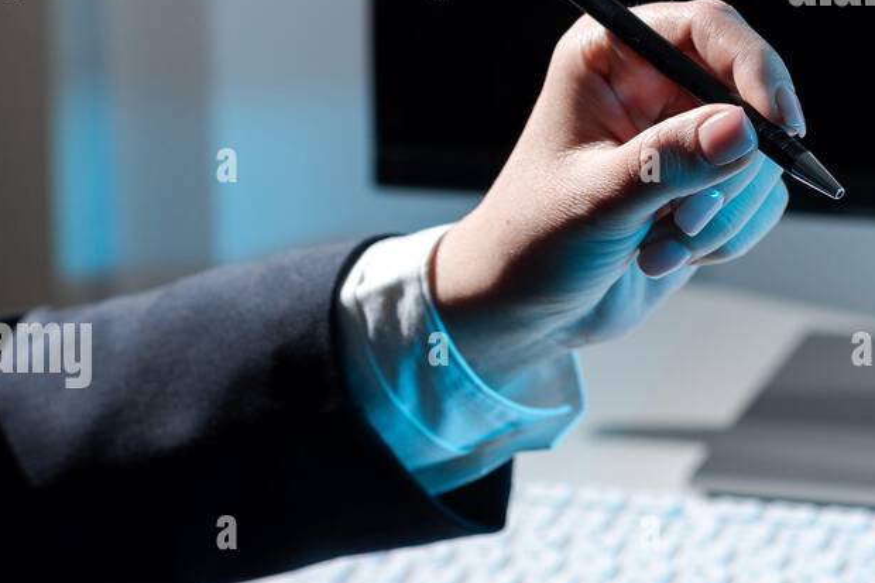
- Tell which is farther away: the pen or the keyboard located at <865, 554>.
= keyboard
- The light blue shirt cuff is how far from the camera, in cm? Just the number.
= 92.4
